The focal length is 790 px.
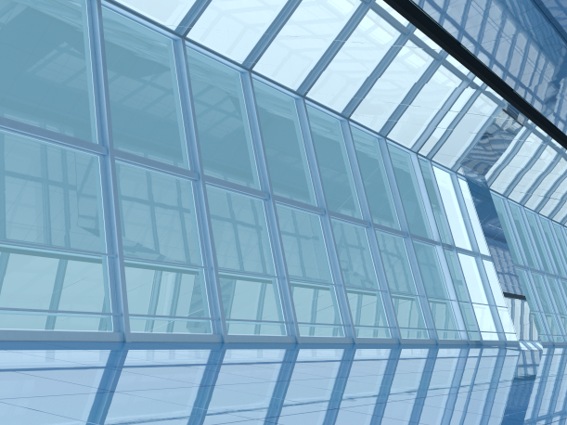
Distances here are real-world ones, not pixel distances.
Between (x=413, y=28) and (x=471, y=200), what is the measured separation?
1247 centimetres

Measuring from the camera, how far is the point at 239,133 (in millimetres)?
43412

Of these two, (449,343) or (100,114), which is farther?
(449,343)

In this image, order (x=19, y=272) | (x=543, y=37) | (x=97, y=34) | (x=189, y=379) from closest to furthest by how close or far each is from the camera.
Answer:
(x=189, y=379)
(x=543, y=37)
(x=97, y=34)
(x=19, y=272)

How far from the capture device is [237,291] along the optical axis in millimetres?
40452

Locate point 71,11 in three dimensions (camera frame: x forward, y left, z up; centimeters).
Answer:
(5172, 1450, 1346)

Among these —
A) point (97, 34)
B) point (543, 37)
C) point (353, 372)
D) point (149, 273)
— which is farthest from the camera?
point (149, 273)

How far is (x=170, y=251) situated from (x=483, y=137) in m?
30.3

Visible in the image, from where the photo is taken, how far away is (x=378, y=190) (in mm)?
39595

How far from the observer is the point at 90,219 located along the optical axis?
1883 inches

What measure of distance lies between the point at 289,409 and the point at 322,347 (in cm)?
733

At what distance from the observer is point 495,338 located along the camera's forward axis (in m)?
20.0

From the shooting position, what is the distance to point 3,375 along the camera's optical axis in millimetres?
5346

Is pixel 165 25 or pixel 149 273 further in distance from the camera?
pixel 149 273

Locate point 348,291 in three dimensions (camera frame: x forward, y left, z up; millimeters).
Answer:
(37151, -2823, -3325)

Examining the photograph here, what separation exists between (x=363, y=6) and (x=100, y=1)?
4291 millimetres

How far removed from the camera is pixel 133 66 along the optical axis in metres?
48.9

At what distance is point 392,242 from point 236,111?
465 inches

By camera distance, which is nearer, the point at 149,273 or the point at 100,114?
the point at 100,114

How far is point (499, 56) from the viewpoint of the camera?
9.56 m

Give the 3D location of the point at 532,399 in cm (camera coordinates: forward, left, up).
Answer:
(746, -209, -151)

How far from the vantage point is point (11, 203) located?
167 ft

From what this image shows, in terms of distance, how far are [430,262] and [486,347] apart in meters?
19.8
